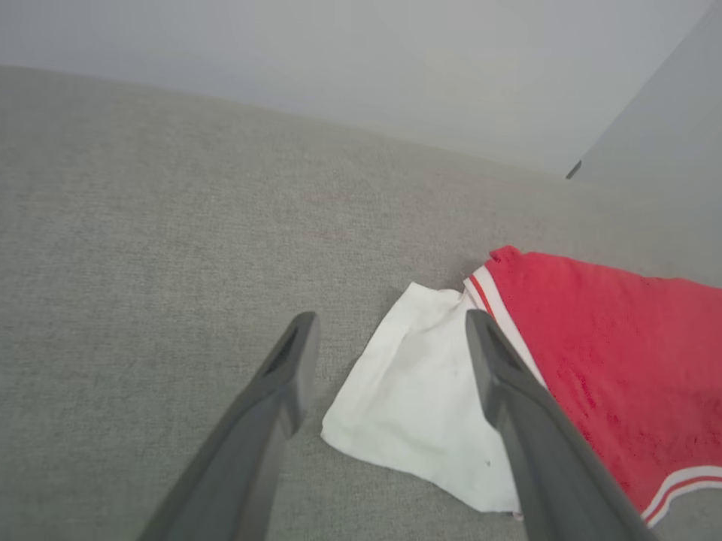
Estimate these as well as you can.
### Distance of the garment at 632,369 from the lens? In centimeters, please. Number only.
23.2

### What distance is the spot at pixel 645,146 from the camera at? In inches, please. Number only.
28.9

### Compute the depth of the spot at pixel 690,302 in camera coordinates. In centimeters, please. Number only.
26.8

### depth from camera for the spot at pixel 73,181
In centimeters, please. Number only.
24.6

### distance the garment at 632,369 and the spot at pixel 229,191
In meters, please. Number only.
0.306

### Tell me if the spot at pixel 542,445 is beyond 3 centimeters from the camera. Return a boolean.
true

